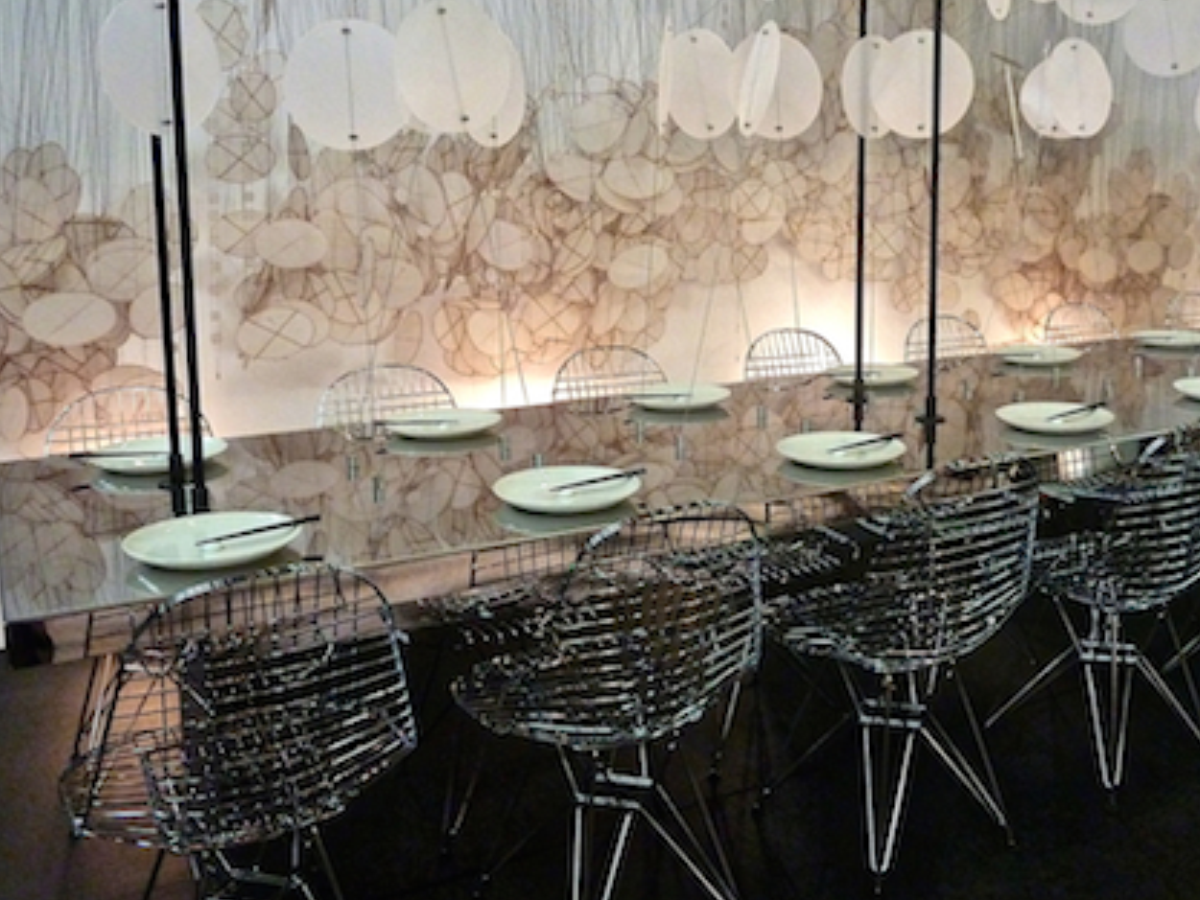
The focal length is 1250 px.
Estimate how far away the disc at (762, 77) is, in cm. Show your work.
Edges: (767, 21), (748, 136)
Physical span: about 25.2 cm
Apparent span = sqrt((767 - 748)^2 + (136 - 21)^2) = 117 px
Depth = focal length * physical span / apparent span = 1250 * 25.2 / 117 = 269.2 cm
